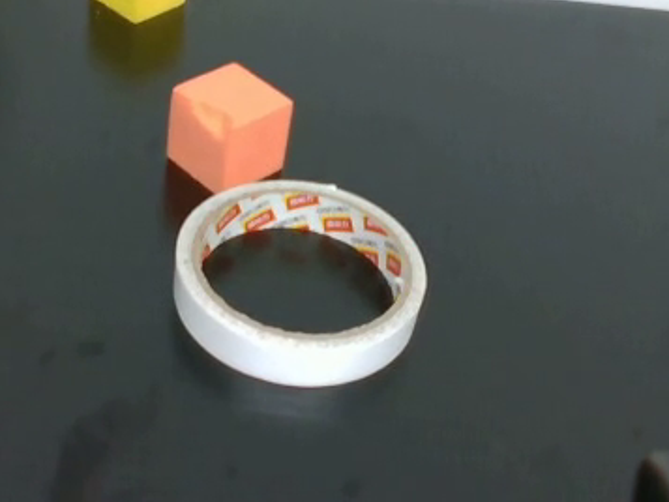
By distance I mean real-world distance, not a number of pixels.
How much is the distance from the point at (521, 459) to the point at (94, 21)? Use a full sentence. The distance separating the point at (521, 459) and the point at (94, 21) is roughly 327 millimeters.
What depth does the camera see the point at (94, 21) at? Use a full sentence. The range from the camera to the point at (94, 21) is 599 millimeters.
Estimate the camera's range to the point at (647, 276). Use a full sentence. From the look of it, the point at (647, 276) is 531 millimeters from the camera.
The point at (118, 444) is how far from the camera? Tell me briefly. The depth at the point at (118, 444) is 396 millimeters.
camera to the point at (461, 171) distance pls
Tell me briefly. The point at (461, 171) is at a depth of 563 millimeters.
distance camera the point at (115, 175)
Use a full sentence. The point at (115, 175) appears at a camera distance of 506 millimeters.
